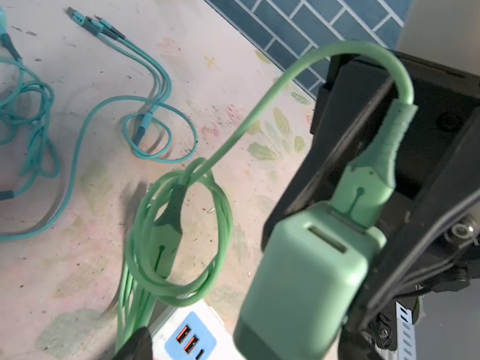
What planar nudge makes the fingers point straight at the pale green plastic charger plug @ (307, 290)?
right: 18 mm, up: 24 mm
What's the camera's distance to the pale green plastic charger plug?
about 80 mm
